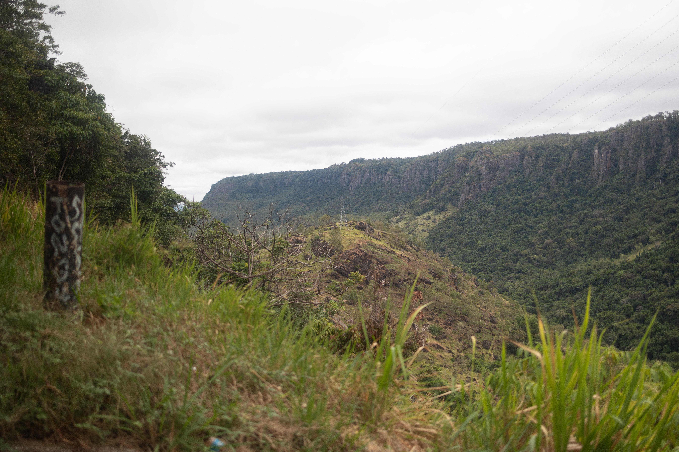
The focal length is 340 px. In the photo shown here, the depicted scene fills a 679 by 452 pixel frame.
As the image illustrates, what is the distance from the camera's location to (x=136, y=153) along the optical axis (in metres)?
22.8

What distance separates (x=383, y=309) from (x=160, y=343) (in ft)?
10.7

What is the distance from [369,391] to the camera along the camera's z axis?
185 centimetres

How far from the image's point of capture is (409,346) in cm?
525

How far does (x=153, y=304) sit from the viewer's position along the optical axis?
224cm

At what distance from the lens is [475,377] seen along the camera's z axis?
2.14 metres

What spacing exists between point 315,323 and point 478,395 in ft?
8.46

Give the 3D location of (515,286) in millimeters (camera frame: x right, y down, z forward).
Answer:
(33604, 11549, 64875)

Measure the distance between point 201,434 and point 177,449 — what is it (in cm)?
11

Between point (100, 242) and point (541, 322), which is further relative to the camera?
point (100, 242)

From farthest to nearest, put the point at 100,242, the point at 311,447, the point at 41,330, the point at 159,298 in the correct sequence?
1. the point at 100,242
2. the point at 159,298
3. the point at 41,330
4. the point at 311,447

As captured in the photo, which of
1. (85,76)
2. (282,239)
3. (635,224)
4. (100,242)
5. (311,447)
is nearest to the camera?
(311,447)

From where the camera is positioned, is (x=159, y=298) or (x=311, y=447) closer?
(x=311, y=447)

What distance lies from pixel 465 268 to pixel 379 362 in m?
80.6

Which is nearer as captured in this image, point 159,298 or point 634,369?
point 634,369

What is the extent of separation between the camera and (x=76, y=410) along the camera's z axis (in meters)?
1.52

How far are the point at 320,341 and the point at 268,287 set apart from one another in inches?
137

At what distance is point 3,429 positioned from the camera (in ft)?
4.61

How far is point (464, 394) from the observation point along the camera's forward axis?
7.94ft

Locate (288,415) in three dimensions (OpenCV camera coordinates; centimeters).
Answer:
(-24, 91, 162)

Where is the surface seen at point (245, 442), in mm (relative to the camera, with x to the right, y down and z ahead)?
(-405, 936, 1461)

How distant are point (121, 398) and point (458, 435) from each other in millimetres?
1683

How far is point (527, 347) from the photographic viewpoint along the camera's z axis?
1968mm
